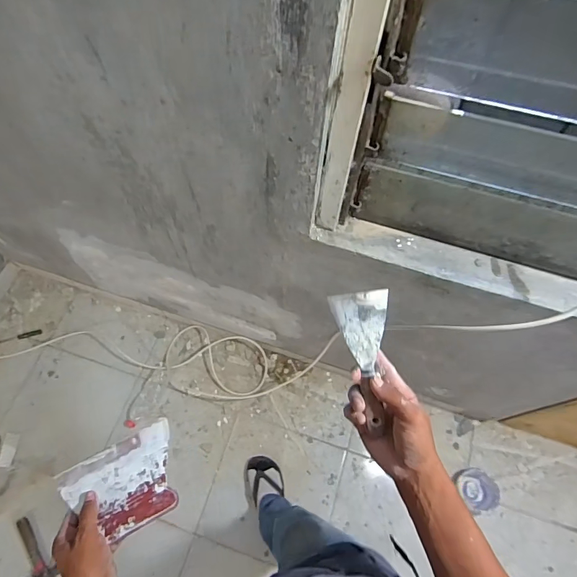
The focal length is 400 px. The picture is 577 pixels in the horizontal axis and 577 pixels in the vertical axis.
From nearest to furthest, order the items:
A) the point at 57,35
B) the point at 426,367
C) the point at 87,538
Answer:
the point at 87,538
the point at 57,35
the point at 426,367

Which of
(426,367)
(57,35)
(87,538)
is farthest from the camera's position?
(426,367)

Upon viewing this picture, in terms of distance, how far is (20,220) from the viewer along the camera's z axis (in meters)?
1.24

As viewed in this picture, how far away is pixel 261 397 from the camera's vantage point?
1.48 metres

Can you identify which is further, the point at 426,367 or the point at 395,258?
the point at 426,367

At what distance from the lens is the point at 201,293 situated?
49.14 inches

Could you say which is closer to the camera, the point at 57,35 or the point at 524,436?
the point at 57,35

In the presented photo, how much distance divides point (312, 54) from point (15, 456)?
1.58 metres

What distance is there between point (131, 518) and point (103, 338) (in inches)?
44.78

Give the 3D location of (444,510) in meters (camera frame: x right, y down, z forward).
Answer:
(0.167, 0.240, 0.437)

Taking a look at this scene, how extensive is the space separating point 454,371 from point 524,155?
648 millimetres

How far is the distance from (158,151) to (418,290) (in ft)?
1.84

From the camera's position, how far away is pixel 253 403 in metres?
1.47

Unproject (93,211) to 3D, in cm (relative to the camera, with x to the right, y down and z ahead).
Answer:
(-49.0, -19.4, 98.3)

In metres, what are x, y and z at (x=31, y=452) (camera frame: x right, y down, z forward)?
(-0.913, 0.580, 1.364)

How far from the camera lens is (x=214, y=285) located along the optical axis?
115.3cm

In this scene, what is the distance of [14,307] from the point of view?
5.256 ft

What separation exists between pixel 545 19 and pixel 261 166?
0.39 m

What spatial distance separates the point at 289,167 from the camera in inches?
24.70

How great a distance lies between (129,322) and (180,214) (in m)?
0.88

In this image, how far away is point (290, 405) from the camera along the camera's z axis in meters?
1.47

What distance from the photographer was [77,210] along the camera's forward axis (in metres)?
1.02
